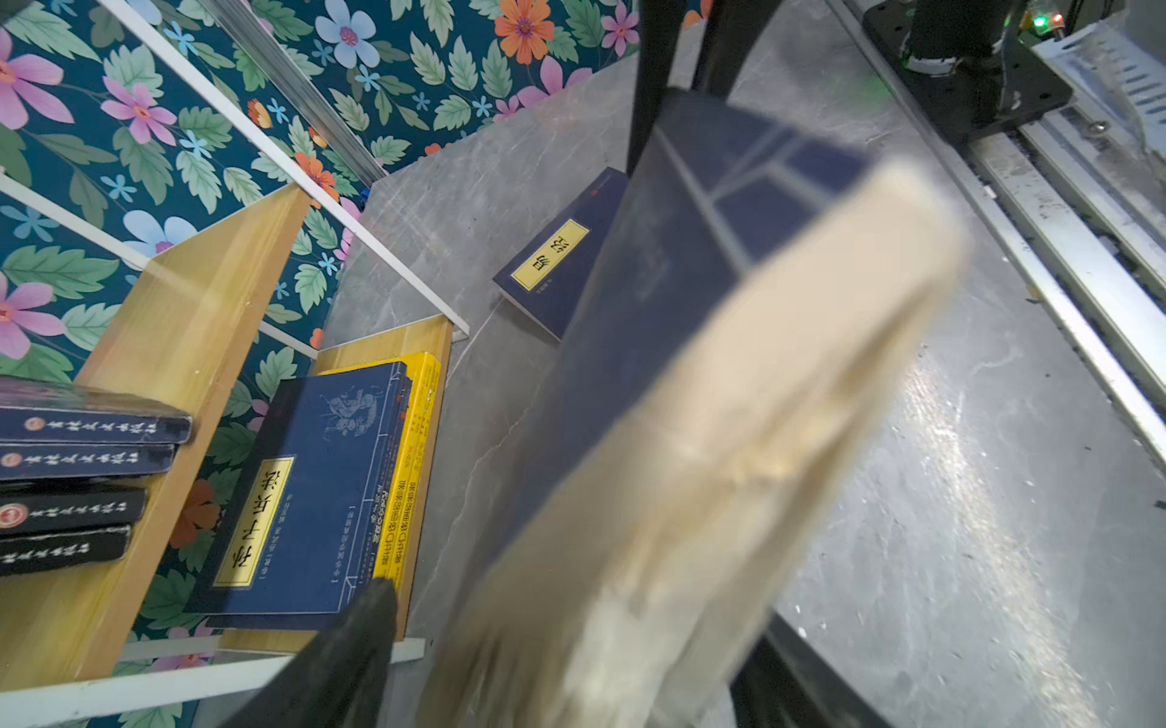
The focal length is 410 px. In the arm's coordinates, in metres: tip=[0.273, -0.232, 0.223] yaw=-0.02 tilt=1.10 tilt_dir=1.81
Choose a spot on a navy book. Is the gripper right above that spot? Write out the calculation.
Navy book: pixel (285, 557)
Going straight down, the gripper lands at: (709, 628)
Gap right in the picture: about -0.270 m
Gap up in the picture: about 0.046 m
Picture right, in the arm's axes = (cos(yaw), sin(yaw)) = (cos(-0.02), sin(-0.02)) = (1.000, -0.020)
Picture up, in the arm's axes = (-sin(yaw), cos(yaw)) = (0.020, 1.000)
Move = gap right * picture right + gap up * picture up = -0.270 * (1.000, -0.020) + 0.046 * (0.020, 1.000) = (-0.269, 0.051) m
Goal = tip + move = (0.273, -0.232) + (-0.269, 0.051) = (0.004, -0.181) m
Distance to move = sqrt((-0.269)^2 + 0.051^2) = 0.274 m
Lined up (within 0.02 m)? 0.274 >= 0.02, so no
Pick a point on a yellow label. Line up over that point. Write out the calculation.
Yellow label: pixel (237, 572)
Going straight down, the gripper lands at: (709, 628)
Gap right in the picture: about -0.306 m
Gap up in the picture: about 0.037 m
Picture right, in the arm's axes = (cos(yaw), sin(yaw)) = (cos(-0.02), sin(-0.02)) = (1.000, -0.020)
Picture up, in the arm's axes = (-sin(yaw), cos(yaw)) = (0.020, 1.000)
Move = gap right * picture right + gap up * picture up = -0.306 * (1.000, -0.020) + 0.037 * (0.020, 1.000) = (-0.305, 0.043) m
Goal = tip + move = (0.273, -0.232) + (-0.305, 0.043) = (-0.032, -0.189) m
Distance to move = sqrt((-0.305)^2 + 0.043^2) = 0.308 m
Lined up before moving (within 0.02 m)? 0.308 >= 0.02, so no
